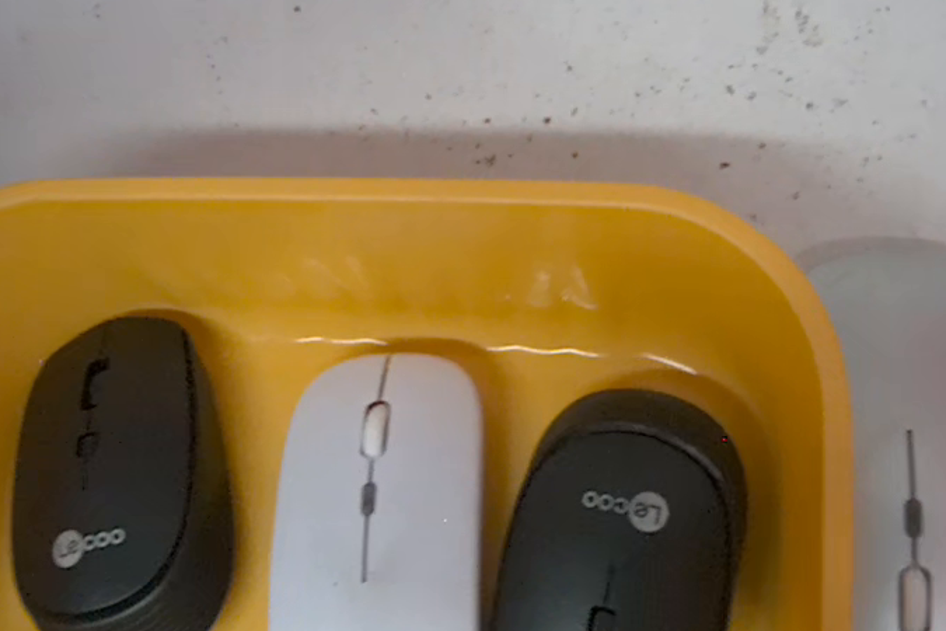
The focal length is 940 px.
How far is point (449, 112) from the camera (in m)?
0.303
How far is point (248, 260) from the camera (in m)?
0.261
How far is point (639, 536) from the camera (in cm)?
23.1
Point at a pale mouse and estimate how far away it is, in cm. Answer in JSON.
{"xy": [374, 555], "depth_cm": 24.4}
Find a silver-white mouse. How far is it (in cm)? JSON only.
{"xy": [917, 310], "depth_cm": 24.8}
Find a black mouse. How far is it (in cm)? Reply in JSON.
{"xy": [627, 520], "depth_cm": 23.2}
